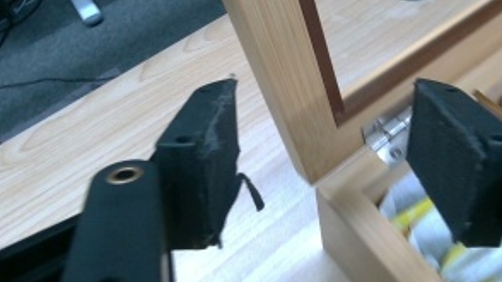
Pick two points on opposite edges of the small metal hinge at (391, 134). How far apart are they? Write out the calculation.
Physical span ~ 1.9 cm
Endpoints: (385, 117), (402, 162)
Span in the image = sqrt((402 - 385)**2 + (162 - 117)**2) = 48 px
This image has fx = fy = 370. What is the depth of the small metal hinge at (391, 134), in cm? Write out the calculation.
Depth = focal length * physical span / span in the image = 370 * 1.9 / 48 = 14.6 cm
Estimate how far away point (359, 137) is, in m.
0.144
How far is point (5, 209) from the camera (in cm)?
22.9
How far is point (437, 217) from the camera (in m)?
0.153
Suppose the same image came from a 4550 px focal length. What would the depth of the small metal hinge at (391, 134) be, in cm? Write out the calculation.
Depth = focal length * physical span / span in the image = 4550 * 1.9 / 48 = 180.1 cm
